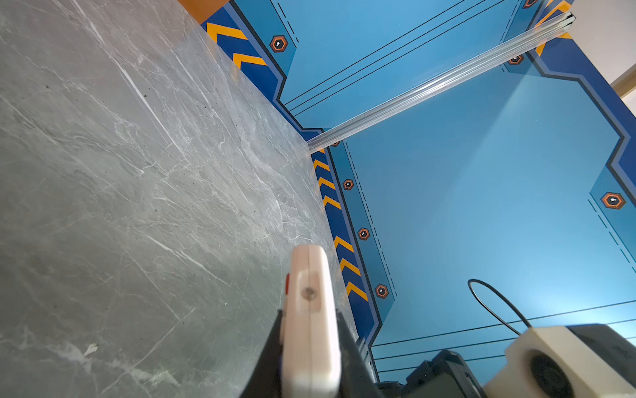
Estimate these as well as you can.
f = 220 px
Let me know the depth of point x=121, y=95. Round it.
About 25cm
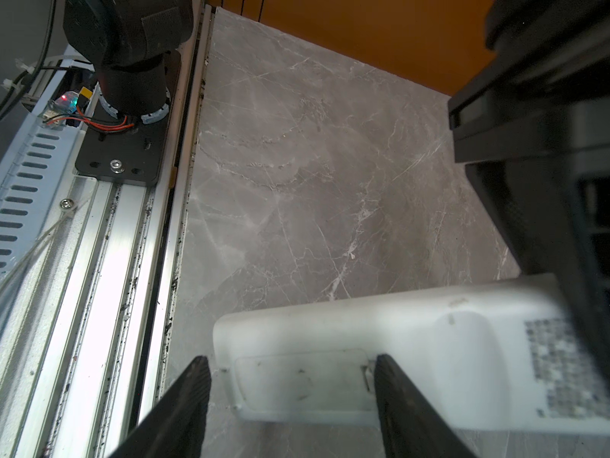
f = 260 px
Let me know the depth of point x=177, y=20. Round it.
About 21cm
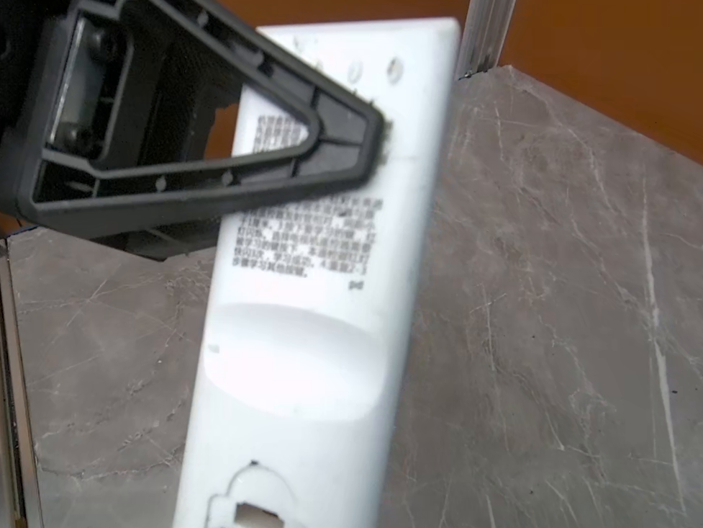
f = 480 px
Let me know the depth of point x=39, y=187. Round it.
About 10cm
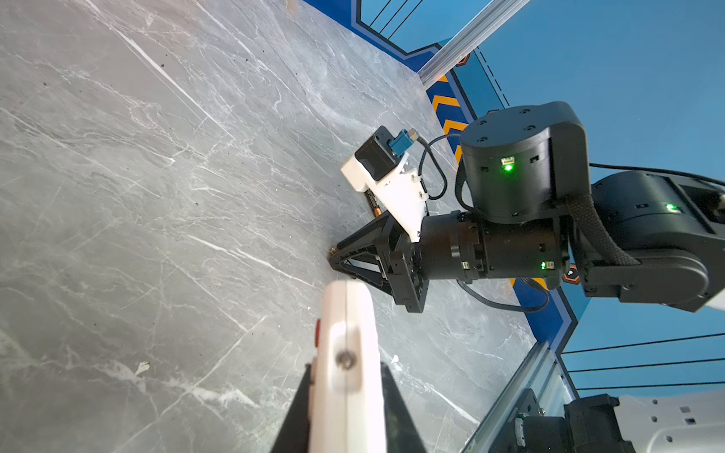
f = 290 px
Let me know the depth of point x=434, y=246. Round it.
About 26cm
